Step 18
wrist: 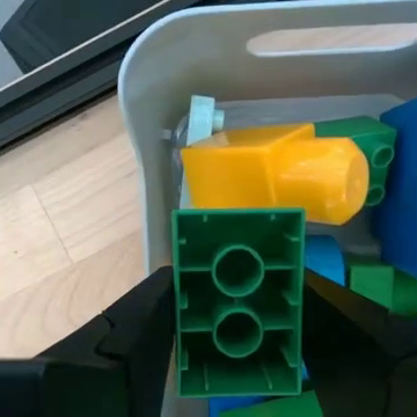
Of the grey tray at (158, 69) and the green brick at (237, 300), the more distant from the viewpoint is the grey tray.
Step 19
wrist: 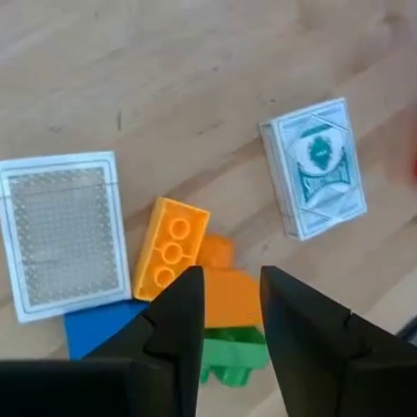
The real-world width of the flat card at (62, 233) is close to 6.4 cm.
